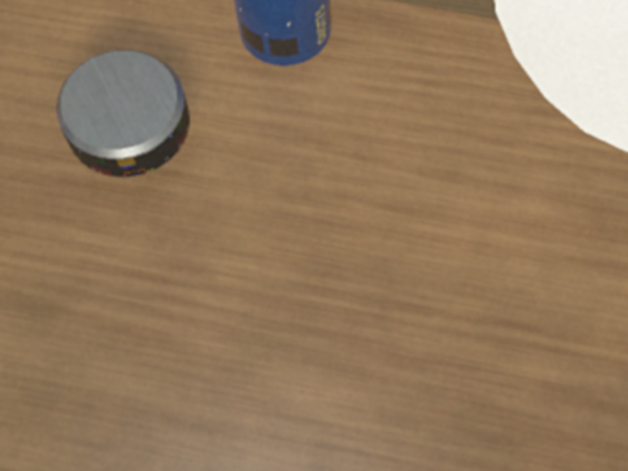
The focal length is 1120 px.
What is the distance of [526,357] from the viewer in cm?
70.9

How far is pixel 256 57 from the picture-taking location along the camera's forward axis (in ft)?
2.644

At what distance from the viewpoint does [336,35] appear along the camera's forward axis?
82.1 cm

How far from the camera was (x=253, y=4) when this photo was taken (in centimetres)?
74.7

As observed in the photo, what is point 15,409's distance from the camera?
0.711 meters
